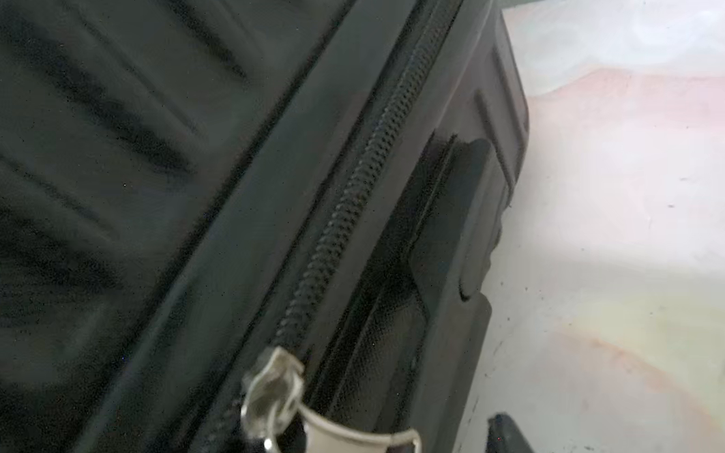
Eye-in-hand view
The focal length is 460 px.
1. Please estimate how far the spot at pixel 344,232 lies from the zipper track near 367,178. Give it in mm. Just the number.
14
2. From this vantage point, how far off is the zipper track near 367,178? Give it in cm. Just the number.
11.2
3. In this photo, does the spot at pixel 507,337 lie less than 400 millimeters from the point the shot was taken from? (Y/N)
Y.
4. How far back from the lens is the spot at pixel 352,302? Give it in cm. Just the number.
11.1
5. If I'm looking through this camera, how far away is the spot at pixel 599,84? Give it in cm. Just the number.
22.9
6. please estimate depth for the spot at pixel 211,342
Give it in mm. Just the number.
86
